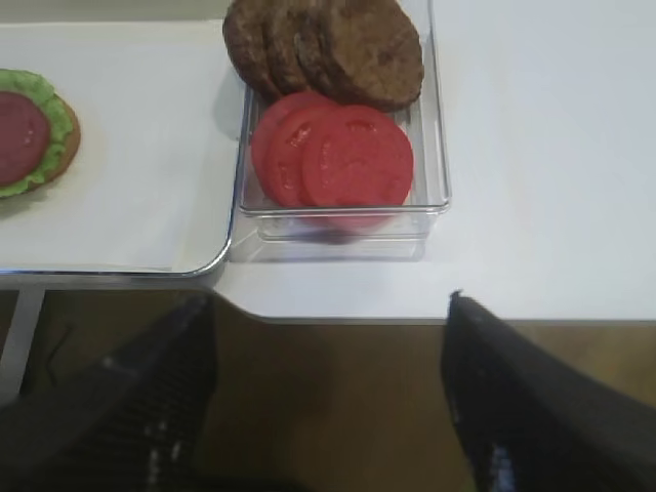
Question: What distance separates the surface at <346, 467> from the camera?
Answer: 1.036 m

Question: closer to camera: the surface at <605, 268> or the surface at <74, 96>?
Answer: the surface at <605, 268>

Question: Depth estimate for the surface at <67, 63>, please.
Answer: 0.424 m

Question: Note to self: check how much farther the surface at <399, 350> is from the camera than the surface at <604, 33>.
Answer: 0.701 m

